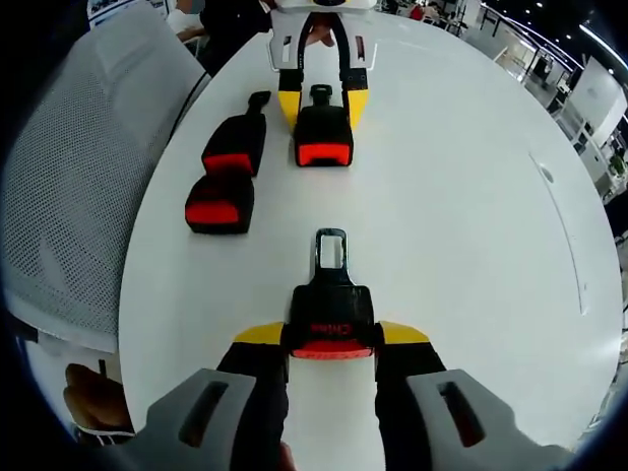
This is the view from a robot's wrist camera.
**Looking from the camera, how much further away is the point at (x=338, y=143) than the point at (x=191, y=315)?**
28 millimeters.

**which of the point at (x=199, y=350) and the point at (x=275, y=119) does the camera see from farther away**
The point at (x=275, y=119).

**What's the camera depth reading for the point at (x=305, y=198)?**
180 millimeters.

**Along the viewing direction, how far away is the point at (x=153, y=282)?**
145 millimeters.

